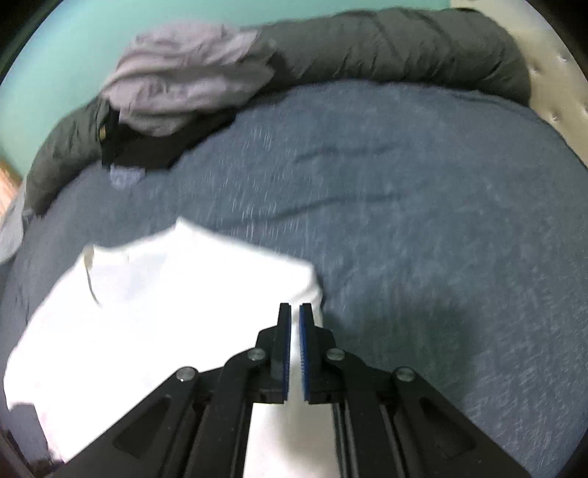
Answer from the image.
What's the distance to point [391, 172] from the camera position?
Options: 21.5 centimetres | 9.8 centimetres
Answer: 21.5 centimetres
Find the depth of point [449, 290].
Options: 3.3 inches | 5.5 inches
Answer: 5.5 inches
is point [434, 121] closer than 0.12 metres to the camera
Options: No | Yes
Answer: No
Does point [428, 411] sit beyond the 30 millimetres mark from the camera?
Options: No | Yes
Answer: Yes
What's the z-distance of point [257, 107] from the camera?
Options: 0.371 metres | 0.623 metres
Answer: 0.371 metres
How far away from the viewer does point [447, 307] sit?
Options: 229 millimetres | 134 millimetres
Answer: 134 millimetres
